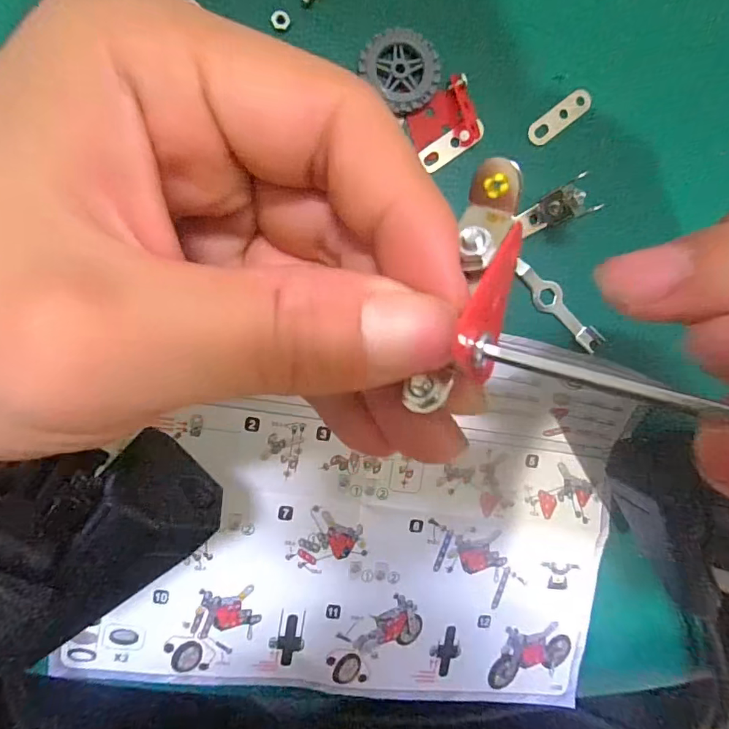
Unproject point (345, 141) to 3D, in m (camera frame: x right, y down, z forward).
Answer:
(-0.003, -0.039, 0.078)

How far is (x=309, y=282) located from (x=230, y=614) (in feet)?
0.571

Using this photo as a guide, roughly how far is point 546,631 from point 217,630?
0.148 m

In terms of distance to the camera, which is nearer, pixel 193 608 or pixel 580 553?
pixel 193 608

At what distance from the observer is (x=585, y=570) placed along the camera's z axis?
215 millimetres

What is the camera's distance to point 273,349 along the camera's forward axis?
2.87 inches

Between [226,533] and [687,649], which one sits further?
[687,649]

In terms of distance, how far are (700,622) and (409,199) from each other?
259mm

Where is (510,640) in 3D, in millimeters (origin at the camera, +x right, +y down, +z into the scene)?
(67, 127, 214)

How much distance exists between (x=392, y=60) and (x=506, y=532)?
0.686ft

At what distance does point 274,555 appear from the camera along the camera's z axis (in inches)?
7.78

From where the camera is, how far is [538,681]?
219 mm

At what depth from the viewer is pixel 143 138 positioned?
0.075 m

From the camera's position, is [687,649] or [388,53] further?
[687,649]

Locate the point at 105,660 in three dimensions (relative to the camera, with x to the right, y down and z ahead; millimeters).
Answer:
(-106, 121, 193)

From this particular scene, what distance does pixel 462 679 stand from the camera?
0.212 metres

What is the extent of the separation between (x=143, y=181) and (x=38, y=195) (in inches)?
0.60

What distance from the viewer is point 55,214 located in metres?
0.069

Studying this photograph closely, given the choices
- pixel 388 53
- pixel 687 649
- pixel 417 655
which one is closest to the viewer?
pixel 388 53

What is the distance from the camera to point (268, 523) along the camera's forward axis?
7.74 inches

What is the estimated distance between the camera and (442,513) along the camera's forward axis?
0.206 metres

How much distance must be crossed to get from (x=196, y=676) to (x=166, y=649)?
17 millimetres

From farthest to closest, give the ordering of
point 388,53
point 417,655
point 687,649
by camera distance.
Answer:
point 687,649
point 417,655
point 388,53
